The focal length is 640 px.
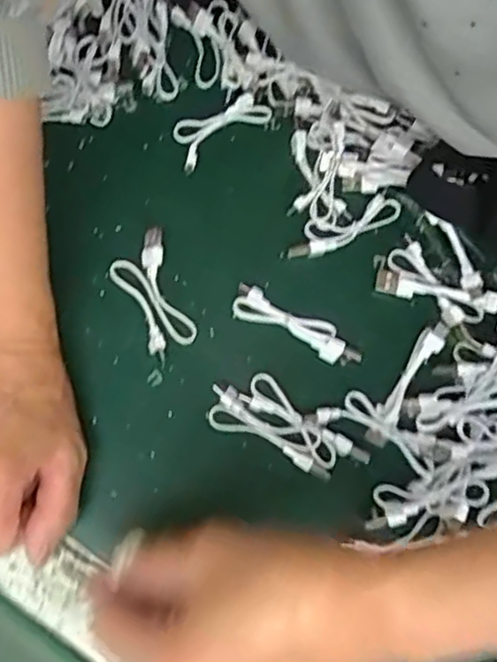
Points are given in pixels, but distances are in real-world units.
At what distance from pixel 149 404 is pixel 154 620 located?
133mm

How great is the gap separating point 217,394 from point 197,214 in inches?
4.44

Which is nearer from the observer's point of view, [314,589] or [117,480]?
[314,589]

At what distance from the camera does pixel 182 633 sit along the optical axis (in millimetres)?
249

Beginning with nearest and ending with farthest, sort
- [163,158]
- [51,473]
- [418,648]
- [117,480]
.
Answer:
[418,648], [51,473], [117,480], [163,158]

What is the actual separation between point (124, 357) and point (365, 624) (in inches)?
7.78

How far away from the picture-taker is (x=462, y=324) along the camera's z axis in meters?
0.391

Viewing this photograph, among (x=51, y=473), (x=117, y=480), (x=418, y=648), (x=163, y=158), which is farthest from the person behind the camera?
(x=163, y=158)

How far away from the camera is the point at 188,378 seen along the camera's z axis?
37.5 cm

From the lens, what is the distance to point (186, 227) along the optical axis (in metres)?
0.393

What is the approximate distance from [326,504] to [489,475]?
0.091 metres

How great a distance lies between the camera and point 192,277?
15.30 inches

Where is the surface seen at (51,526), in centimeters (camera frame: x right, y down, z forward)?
(-10.1, 9.9, 32.7)

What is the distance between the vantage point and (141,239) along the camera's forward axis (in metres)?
0.390

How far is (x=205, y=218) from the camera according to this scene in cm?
39.5

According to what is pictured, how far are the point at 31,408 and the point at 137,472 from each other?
75mm

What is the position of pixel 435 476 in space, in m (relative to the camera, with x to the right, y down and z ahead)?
(0.103, 0.080, 0.369)

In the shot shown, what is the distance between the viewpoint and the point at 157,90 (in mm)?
404

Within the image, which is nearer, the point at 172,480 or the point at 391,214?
the point at 172,480

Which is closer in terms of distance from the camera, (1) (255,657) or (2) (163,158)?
(1) (255,657)

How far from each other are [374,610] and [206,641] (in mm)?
63

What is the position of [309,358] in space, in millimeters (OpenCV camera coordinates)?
(36, 16, 385)

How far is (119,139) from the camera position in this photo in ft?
1.310
